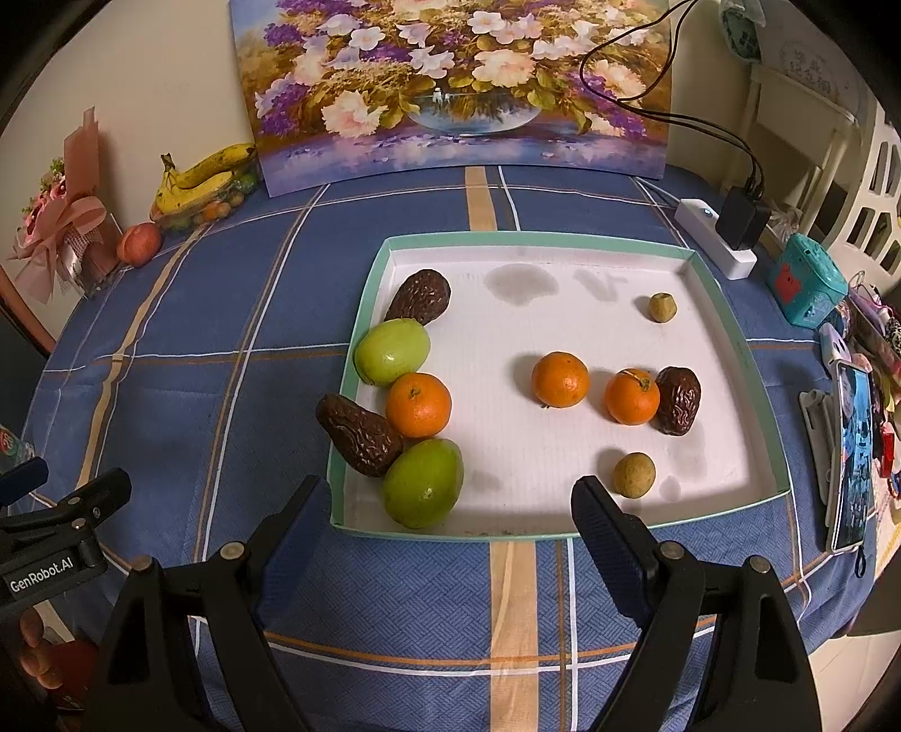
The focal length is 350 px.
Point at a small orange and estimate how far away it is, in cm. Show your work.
Position in the image: (417, 410)
Endpoints: (386, 405), (451, 405)
Apparent span = 451 - 386 = 65 px
Actual span ≈ 3.7 cm
Depth = focal length · actual span / apparent span = 350 · 3.7 / 65 = 19.9 cm
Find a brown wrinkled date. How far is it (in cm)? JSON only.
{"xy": [680, 387], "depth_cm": 18.1}
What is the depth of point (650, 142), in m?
0.33
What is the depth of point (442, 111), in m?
0.34
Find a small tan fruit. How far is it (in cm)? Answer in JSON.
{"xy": [633, 473], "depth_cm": 16.8}
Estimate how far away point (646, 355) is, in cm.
22.9
